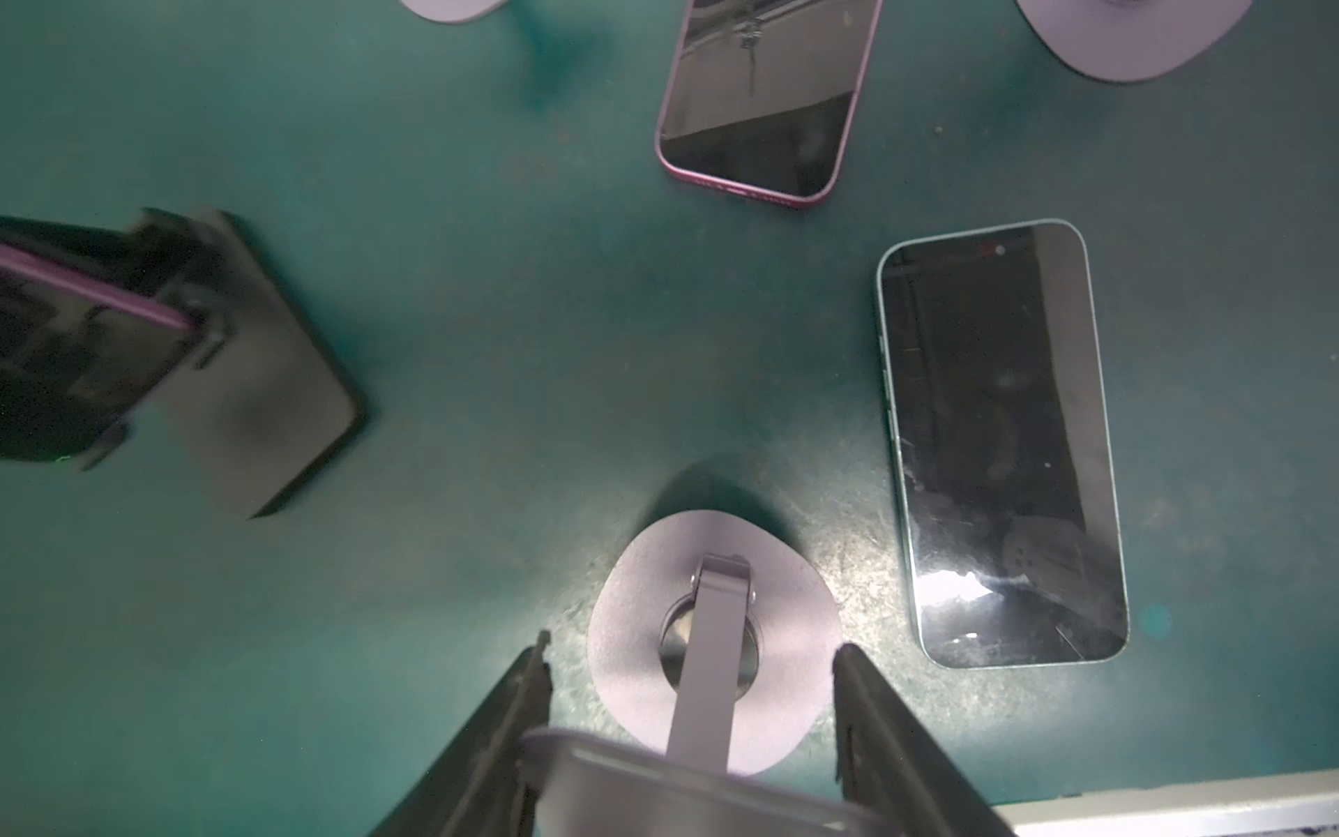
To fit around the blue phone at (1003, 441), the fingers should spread 0.07 m.
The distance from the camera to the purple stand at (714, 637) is 0.13 m.
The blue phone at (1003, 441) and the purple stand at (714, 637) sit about 0.12 m from each other.
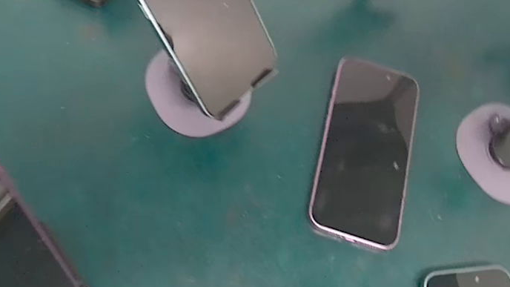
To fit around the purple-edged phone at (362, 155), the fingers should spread 0.07 m.
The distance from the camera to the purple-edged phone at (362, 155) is 0.40 m.
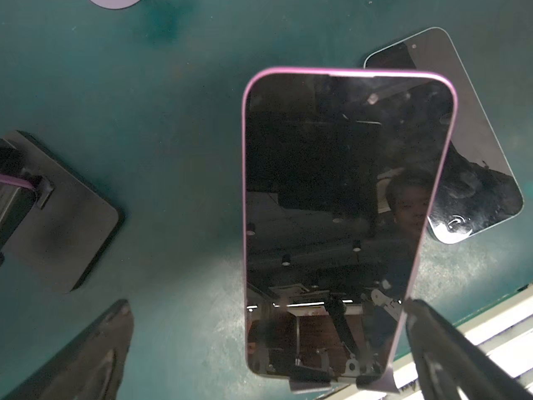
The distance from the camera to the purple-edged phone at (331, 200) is 0.11 m.
